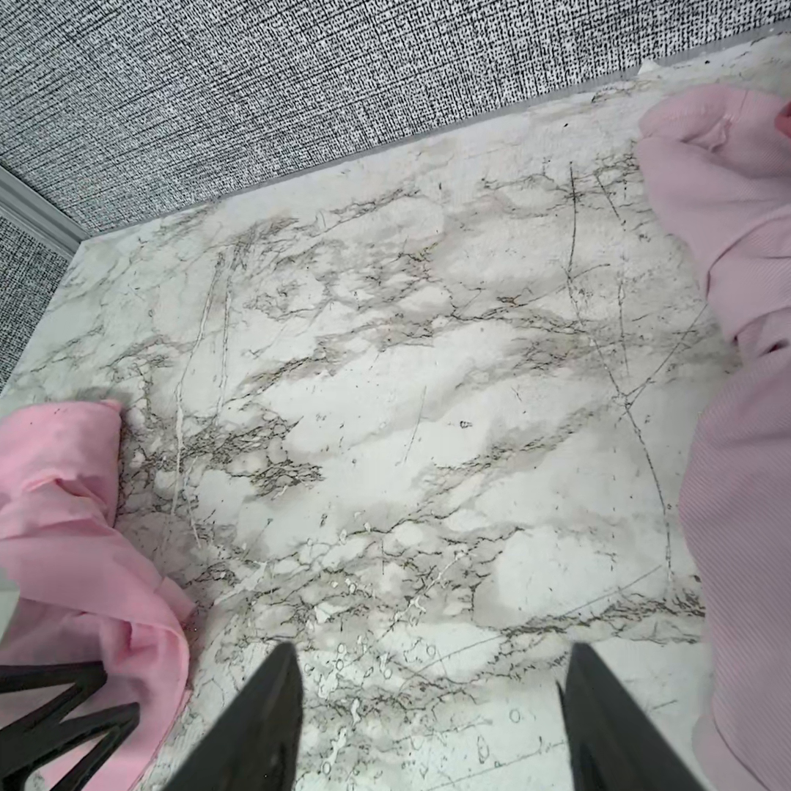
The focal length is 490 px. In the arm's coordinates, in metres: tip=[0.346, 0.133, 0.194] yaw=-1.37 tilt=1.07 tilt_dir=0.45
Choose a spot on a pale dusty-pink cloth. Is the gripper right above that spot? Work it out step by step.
Pale dusty-pink cloth: at (27, 517)
Where the gripper would land: (588, 695)
Error right in the picture ≈ -0.380 m
Error up in the picture ≈ 0.114 m
Picture right, in the arm's axes = (cos(yaw), sin(yaw)) = (cos(-1.37), sin(-1.37)) = (0.199, -0.980)
Picture up, in the arm's axes = (-sin(yaw), cos(yaw)) = (0.980, 0.199)
Move = error right × picture right + error up × picture up = -0.380 × (0.199, -0.980) + 0.114 × (0.980, 0.199) = (0.036, 0.395) m
New position = tip + move = (0.346, 0.133) + (0.036, 0.395) = (0.382, 0.528) m
Length of the move = √(0.036² + 0.395²) = 0.397 m
Lined up (within 0.02 m)? 0.397 ≥ 0.02, so no
